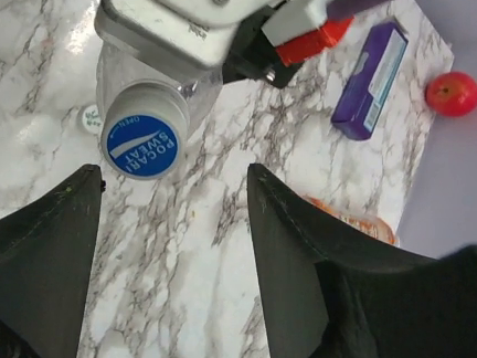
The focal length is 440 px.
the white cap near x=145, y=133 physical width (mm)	28
